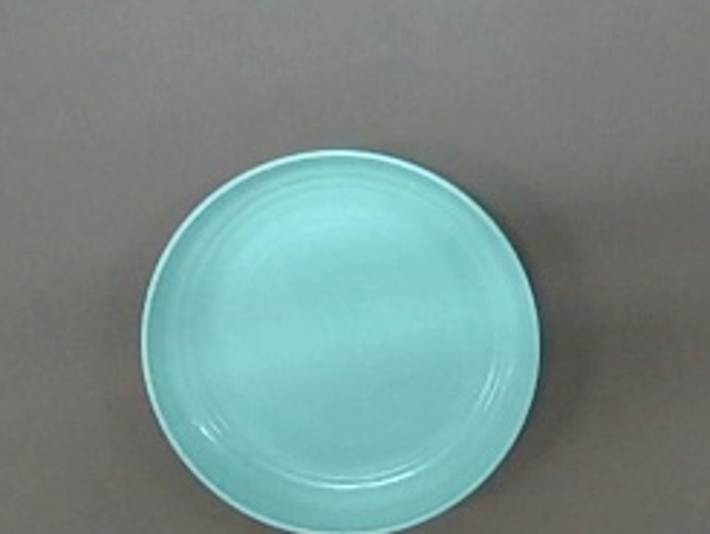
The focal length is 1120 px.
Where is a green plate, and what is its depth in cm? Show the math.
Position in the image: (342, 307)
Edges: (142, 343), (538, 343)
Size in pixels = 538 - 142 = 396 px
Actual size ≈ 19.8 cm
Depth = focal length · actual size / size in pixels = 1120 · 19.8 / 396 = 56.0 cm
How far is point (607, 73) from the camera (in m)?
0.560
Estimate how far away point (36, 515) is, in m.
0.595
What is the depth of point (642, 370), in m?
0.575
